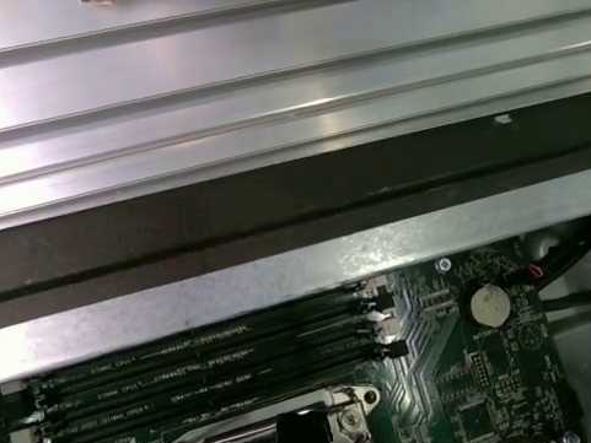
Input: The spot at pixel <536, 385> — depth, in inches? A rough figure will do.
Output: 9
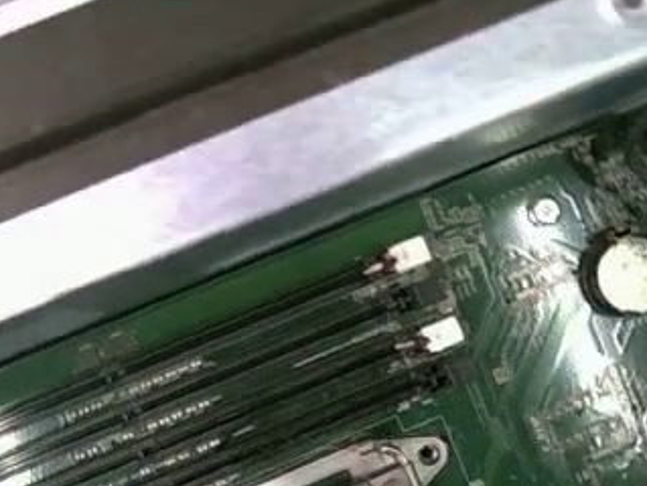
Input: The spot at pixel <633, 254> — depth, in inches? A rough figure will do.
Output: 8
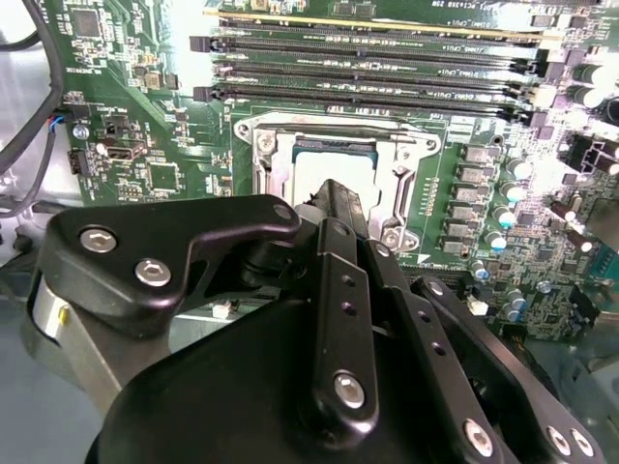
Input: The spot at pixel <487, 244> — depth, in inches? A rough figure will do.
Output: 8
